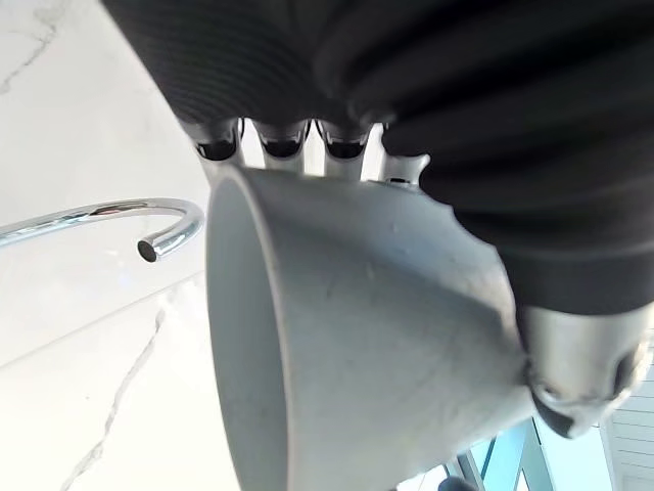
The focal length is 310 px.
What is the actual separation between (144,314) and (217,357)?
1.108 ft

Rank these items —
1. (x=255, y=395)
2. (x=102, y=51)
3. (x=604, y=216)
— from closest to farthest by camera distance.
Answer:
(x=604, y=216) < (x=255, y=395) < (x=102, y=51)

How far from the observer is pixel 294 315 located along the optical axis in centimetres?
6.4

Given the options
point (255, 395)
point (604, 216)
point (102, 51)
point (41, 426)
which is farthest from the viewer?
point (102, 51)

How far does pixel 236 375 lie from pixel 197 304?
14.26 inches

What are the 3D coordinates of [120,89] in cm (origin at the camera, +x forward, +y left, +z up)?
(41.8, 29.6, 22.3)

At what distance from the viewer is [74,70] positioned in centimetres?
39.2

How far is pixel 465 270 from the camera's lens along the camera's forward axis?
8.1cm

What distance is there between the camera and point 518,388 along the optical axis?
0.279ft

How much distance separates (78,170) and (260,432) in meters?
0.432

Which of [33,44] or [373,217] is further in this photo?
[33,44]

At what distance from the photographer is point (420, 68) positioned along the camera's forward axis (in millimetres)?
51

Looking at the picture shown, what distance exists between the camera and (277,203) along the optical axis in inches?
2.84

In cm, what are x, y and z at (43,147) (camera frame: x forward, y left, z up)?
(36.8, 35.6, 12.7)

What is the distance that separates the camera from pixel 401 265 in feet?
0.249

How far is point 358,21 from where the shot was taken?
0.050m

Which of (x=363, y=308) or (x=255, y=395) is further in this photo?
(x=255, y=395)

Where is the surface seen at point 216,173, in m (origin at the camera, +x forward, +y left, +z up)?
(0.105, 0.041, 0.027)

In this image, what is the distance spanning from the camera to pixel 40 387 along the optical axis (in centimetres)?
33.3

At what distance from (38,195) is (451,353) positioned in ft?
1.588

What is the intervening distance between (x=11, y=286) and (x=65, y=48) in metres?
0.306

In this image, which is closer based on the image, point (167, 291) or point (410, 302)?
point (410, 302)

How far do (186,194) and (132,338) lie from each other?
0.214 metres
